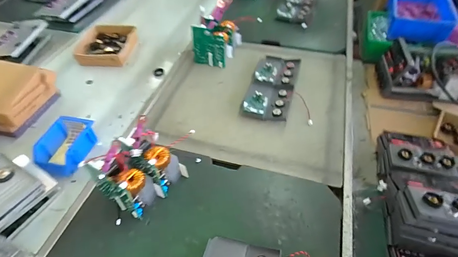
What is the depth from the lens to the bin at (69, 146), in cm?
74.2
